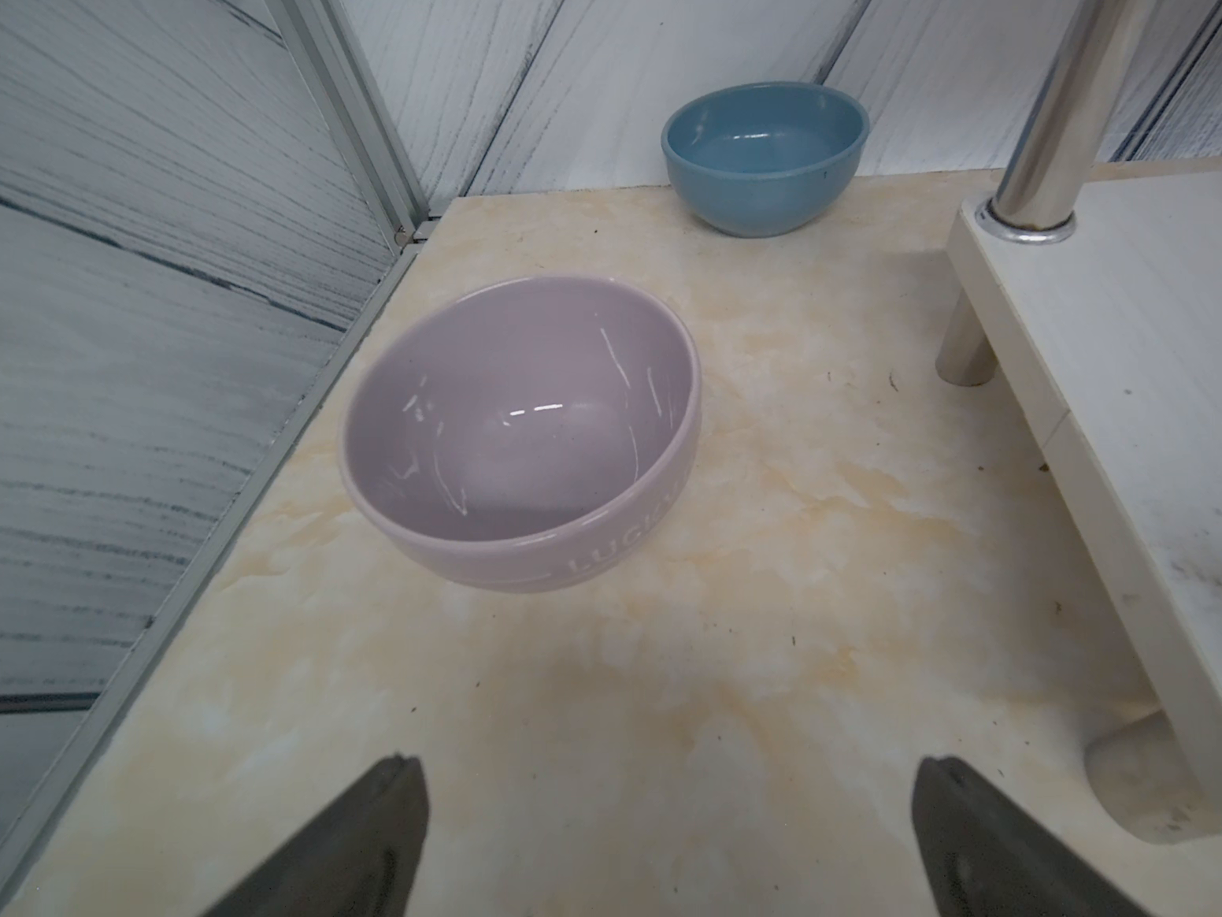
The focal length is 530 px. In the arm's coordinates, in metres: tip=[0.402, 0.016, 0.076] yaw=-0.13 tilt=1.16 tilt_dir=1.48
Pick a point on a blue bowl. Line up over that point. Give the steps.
Blue bowl: at (762, 146)
Spot straight below the gripper: (674, 829)
Gap right in the picture ~ 0.070 m
Gap up in the picture ~ 0.351 m
Picture right, in the arm's axes = (cos(yaw), sin(yaw)) = (cos(-0.13), sin(-0.13)) = (0.992, -0.130)
Picture up, in the arm's axes = (-sin(yaw), cos(yaw)) = (0.130, 0.992)
Move = gap right * picture right + gap up * picture up = 0.070 * (0.992, -0.130) + 0.351 * (0.130, 0.992) = (0.115, 0.339) m
New position = tip + move = (0.402, 0.016) + (0.115, 0.339) = (0.517, 0.355) m
Length of the move = sqrt(0.115**2 + 0.339**2) = 0.358 m
Lined up already (within 0.02 m)? 0.358 >= 0.02, so no
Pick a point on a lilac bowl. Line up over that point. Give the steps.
Lilac bowl: at (526, 413)
Spot straight below the gripper: (674, 829)
Gap right in the picture ~ -0.053 m
Gap up in the picture ~ 0.130 m
Picture right, in the arm's axes = (cos(yaw), sin(yaw)) = (cos(-0.13), sin(-0.13)) = (0.992, -0.130)
Picture up, in the arm's axes = (-sin(yaw), cos(yaw)) = (0.130, 0.992)
Move = gap right * picture right + gap up * picture up = -0.053 * (0.992, -0.130) + 0.130 * (0.130, 0.992) = (-0.036, 0.136) m
New position = tip + move = (0.402, 0.016) + (-0.036, 0.136) = (0.366, 0.152) m
Length of the move = sqrt((-0.036)**2 + 0.136**2) = 0.141 m
Lined up already (within 0.02 m)? 0.141 >= 0.02, so no
